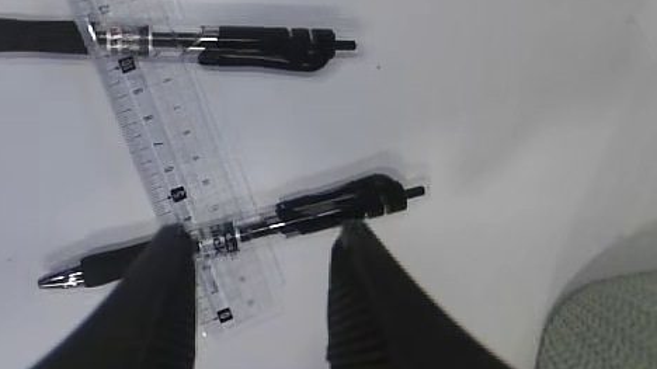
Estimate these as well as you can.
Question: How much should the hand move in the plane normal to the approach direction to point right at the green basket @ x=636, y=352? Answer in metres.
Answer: Right 0.129 m / down 0.103 m

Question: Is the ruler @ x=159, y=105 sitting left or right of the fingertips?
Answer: Left

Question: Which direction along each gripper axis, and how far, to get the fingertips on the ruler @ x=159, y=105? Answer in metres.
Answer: Left 0.034 m / down 0.031 m / forward 0.126 m

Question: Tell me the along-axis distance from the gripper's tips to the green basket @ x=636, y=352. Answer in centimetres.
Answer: 7.6 cm

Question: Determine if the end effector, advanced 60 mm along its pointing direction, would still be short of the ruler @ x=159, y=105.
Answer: Yes

